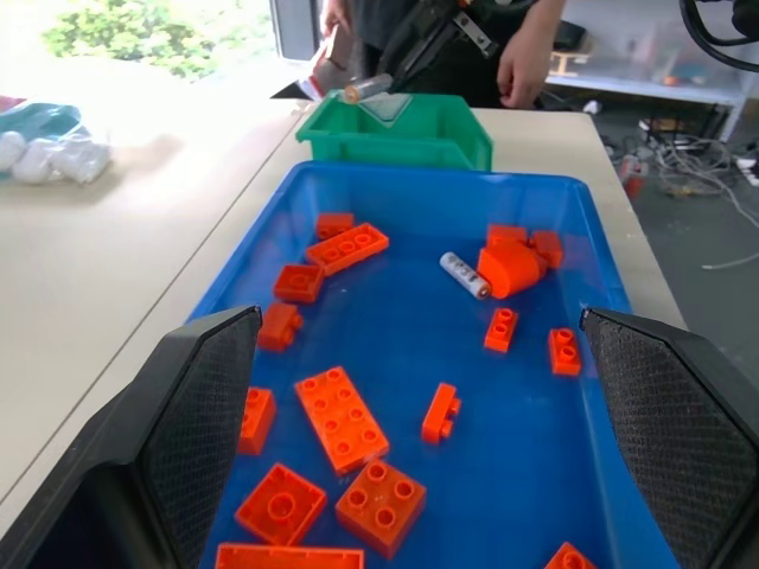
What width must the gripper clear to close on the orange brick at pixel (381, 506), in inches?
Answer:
1.3 in
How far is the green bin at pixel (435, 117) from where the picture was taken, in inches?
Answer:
19.5 in
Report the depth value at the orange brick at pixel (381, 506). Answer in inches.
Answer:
8.1 in
